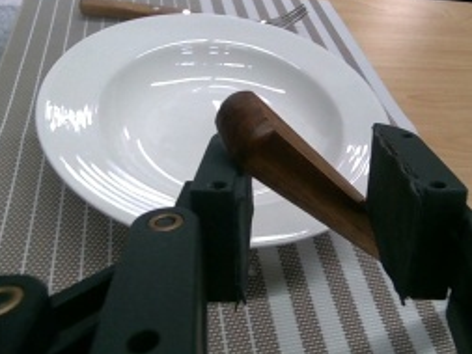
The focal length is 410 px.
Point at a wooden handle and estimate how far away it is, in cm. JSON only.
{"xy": [267, 148], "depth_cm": 8.9}
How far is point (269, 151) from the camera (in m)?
0.090
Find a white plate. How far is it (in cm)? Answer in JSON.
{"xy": [138, 86], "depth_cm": 27.1}
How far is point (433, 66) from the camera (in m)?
0.413
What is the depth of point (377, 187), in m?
0.103
